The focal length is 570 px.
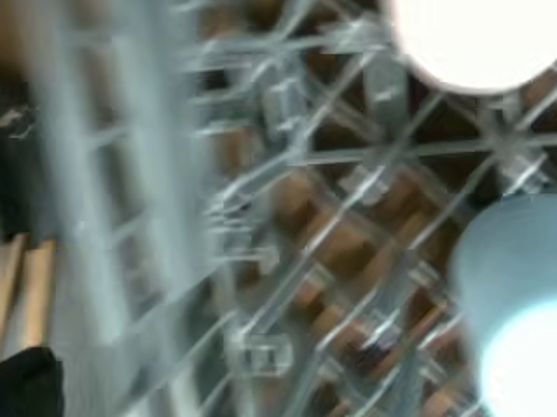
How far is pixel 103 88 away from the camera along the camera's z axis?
23.1cm

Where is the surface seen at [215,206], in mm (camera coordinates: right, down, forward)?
(-32, -1, 304)

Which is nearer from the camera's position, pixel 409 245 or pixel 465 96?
pixel 465 96

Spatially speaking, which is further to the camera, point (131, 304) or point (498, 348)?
point (131, 304)

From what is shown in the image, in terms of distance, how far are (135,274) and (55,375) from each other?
15.1cm

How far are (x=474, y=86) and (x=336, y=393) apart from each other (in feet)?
0.715

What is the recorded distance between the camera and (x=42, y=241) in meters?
0.361

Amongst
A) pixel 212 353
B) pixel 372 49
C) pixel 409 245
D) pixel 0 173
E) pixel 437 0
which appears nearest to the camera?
pixel 437 0

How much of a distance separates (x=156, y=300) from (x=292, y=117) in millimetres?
106

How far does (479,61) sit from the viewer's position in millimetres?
157

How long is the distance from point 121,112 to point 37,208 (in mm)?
145

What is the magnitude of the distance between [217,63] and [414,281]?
15.0 cm

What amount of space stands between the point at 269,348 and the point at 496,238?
149 mm

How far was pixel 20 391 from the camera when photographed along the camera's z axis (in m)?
0.088

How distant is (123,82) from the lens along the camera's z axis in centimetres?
24.0

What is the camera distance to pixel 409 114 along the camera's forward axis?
25.9 centimetres

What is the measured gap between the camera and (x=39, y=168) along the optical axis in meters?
0.346

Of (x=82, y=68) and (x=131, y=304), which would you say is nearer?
(x=82, y=68)

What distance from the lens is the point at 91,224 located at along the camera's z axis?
8.88 inches

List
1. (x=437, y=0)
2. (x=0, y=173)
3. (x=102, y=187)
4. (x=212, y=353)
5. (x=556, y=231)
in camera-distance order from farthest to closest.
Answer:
(x=0, y=173)
(x=212, y=353)
(x=102, y=187)
(x=556, y=231)
(x=437, y=0)

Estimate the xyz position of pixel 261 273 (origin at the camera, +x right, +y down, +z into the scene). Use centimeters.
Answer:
(-0.9, 3.5, 31.3)

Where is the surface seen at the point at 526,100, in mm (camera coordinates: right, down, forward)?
(110, -48, 239)

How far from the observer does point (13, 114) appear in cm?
34.1
